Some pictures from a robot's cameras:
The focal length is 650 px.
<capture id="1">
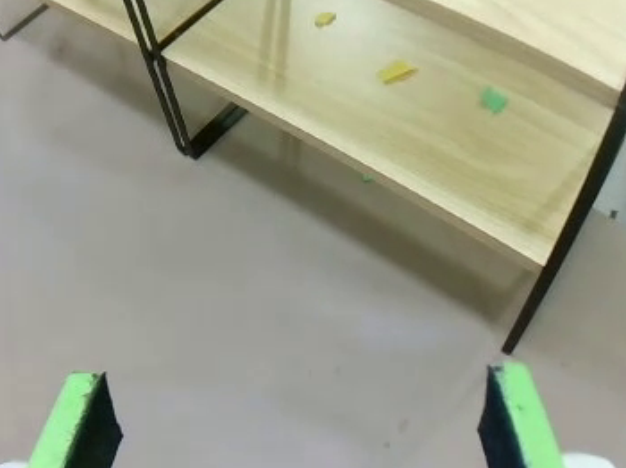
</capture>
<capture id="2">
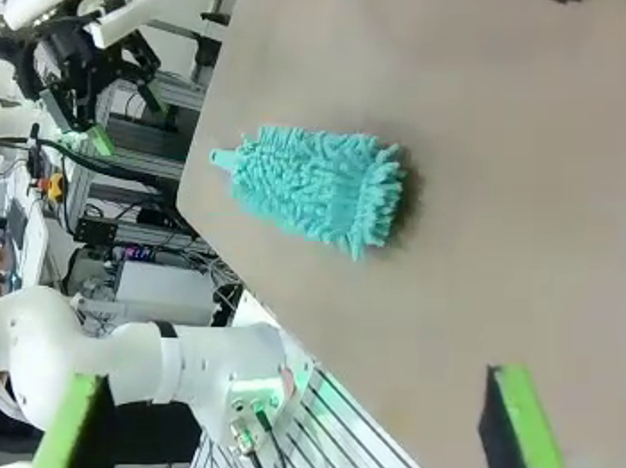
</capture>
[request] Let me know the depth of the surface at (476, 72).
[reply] approximately 53.0 cm
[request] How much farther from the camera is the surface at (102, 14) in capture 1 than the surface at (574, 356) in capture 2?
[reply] 20.4 cm
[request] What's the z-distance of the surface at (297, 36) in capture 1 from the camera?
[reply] approximately 58.4 cm
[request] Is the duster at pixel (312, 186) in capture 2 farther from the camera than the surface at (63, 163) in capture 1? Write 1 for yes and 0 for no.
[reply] 0
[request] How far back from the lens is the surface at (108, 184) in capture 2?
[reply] approximately 241.6 cm
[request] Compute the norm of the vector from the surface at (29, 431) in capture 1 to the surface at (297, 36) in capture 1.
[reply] approximately 45.9 cm
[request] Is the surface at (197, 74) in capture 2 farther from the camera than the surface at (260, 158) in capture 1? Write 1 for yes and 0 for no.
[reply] 1
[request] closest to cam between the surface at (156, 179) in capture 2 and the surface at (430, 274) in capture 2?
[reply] the surface at (430, 274) in capture 2
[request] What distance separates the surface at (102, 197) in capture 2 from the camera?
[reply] approximately 242.3 cm
